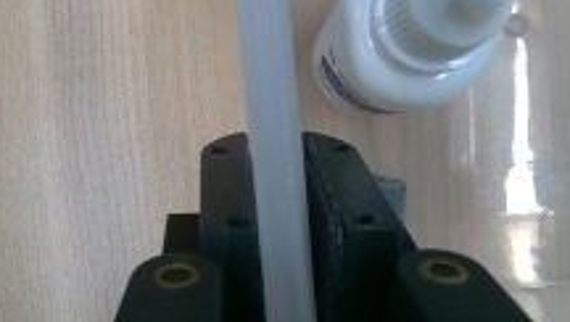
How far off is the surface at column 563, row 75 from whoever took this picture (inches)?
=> 6.6 inches
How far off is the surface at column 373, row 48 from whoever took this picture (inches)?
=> 4.1 inches
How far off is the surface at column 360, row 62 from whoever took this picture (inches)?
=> 4.2 inches
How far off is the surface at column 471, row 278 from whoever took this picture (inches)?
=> 2.8 inches
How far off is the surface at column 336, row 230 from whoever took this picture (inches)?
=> 3.0 inches
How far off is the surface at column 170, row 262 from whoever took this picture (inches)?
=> 2.9 inches
